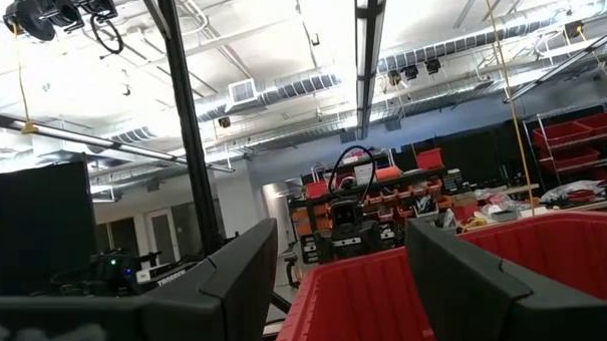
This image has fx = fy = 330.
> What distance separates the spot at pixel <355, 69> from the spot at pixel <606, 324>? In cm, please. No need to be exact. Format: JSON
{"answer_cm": 331}
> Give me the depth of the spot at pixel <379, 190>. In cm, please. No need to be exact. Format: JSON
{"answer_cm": 232}
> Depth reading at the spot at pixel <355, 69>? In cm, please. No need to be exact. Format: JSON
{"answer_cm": 316}
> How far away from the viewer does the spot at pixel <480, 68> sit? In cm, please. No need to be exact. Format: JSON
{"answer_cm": 492}
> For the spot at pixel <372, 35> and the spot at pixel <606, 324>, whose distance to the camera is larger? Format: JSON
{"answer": "spot at pixel <372, 35>"}
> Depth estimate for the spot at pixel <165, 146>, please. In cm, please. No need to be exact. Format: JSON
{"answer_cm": 510}
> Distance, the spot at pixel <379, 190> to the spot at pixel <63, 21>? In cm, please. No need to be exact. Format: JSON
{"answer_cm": 267}
